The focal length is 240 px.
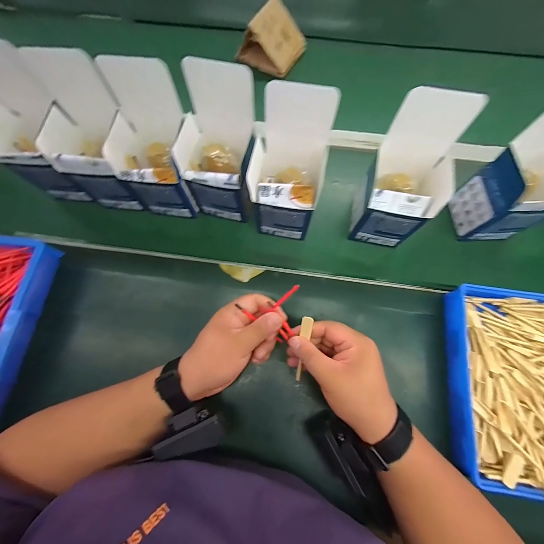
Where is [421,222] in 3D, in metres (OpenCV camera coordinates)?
(0.197, -0.065, 0.315)

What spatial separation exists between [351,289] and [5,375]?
1.558 feet

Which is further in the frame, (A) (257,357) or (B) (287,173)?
(B) (287,173)

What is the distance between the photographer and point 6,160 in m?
0.32

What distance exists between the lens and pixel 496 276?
413 millimetres

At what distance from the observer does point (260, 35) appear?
1.487 feet

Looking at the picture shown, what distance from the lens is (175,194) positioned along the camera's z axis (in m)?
0.35

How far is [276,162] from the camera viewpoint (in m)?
0.34

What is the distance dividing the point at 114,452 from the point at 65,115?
43.6 centimetres

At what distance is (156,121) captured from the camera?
0.37 m

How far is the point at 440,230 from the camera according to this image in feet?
1.32

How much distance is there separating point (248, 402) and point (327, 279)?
0.21 meters

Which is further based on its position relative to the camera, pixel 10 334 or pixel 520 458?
pixel 10 334

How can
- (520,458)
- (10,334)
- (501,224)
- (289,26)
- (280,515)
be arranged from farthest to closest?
1. (289,26)
2. (501,224)
3. (10,334)
4. (520,458)
5. (280,515)

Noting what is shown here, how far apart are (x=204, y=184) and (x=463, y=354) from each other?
407 mm

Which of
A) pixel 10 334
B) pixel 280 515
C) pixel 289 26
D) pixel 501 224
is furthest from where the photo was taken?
pixel 289 26

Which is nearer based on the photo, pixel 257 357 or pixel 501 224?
pixel 257 357

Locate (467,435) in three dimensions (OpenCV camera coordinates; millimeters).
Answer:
(230, 192, 281)

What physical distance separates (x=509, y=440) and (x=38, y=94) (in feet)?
2.40

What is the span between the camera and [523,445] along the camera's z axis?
27.5 centimetres

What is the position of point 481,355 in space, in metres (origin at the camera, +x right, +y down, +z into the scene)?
(0.277, 0.110, 0.316)

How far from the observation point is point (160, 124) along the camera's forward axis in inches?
14.67

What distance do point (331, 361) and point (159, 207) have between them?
1.121 ft
